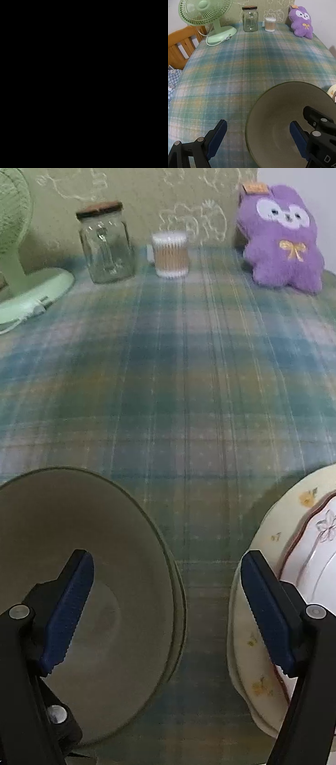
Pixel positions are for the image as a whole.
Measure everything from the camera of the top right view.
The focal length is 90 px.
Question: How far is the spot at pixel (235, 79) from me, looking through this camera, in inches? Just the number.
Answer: 9.8

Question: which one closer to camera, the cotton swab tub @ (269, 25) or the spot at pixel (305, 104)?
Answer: spot at pixel (305, 104)

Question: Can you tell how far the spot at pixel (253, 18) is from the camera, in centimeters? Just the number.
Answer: 35.0

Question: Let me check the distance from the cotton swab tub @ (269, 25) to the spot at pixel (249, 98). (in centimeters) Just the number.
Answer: 38.4

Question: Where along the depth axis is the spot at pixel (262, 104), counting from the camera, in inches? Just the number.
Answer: 4.6

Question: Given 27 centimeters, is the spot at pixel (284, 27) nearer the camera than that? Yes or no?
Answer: No.

